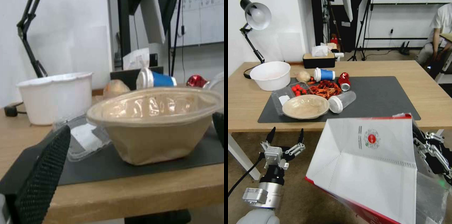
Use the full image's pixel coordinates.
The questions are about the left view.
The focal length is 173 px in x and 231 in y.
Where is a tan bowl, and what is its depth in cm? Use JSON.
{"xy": [154, 122], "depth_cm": 18.5}
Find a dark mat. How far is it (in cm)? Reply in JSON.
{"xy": [175, 165], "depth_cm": 23.6}
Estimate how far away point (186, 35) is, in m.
2.462
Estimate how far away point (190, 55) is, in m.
2.826
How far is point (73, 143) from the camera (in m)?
0.311
